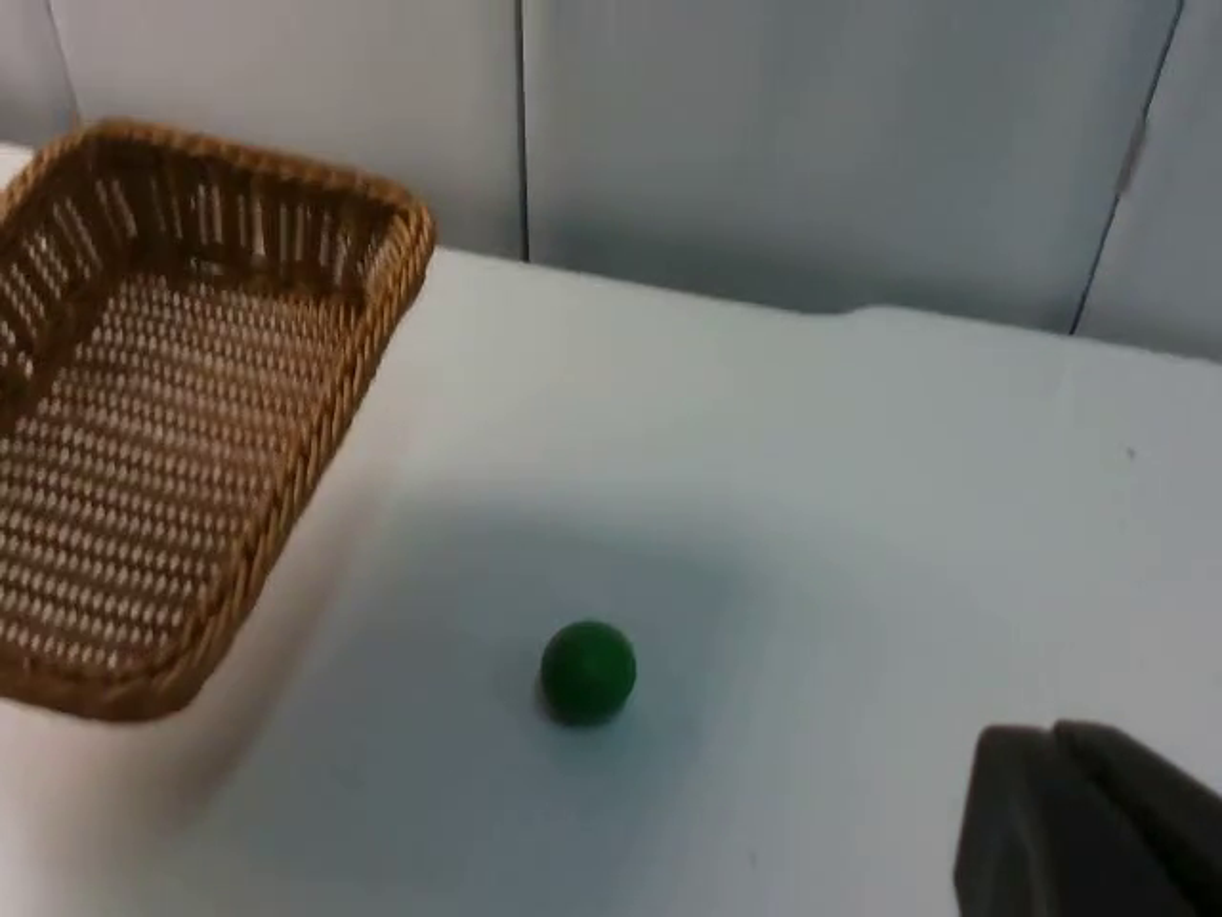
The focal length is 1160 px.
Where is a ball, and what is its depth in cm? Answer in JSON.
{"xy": [589, 669], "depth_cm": 52.1}
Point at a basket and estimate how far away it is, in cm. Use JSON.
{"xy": [212, 383], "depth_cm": 59.5}
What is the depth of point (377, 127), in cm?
89.1
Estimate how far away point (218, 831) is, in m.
0.487
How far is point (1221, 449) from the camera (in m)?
0.718
